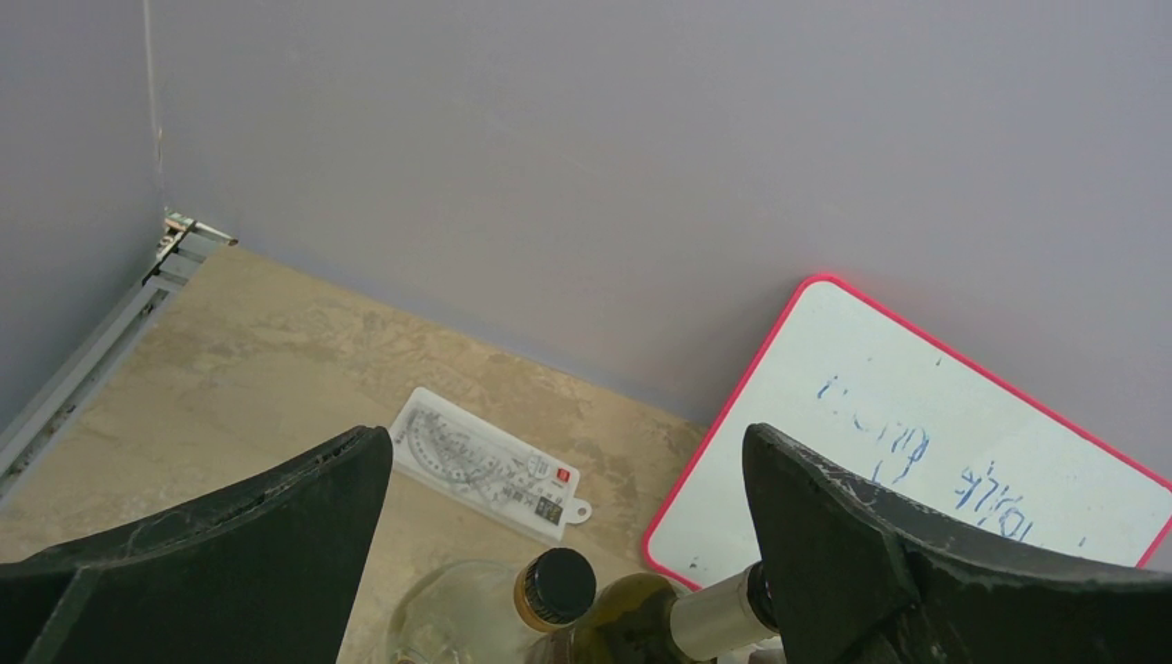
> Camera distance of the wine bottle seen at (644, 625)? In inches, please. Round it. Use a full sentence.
The wine bottle seen at (644, 625) sits 11 in from the camera.
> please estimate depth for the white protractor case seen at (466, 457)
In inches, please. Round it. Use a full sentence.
The camera sees the white protractor case seen at (466, 457) at a depth of 21 in.
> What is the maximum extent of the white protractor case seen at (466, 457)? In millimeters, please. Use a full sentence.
Measured end to end, the white protractor case seen at (466, 457) is approximately 191 mm.
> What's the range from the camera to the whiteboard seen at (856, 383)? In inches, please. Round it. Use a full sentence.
Looking through the camera, the whiteboard seen at (856, 383) is about 20 in away.
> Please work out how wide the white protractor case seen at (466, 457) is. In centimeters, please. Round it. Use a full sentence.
The white protractor case seen at (466, 457) is roughly 8 cm across.
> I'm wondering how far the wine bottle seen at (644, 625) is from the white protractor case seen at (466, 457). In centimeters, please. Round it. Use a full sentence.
The real-world distance between the white protractor case seen at (466, 457) and the wine bottle seen at (644, 625) is approximately 28 cm.
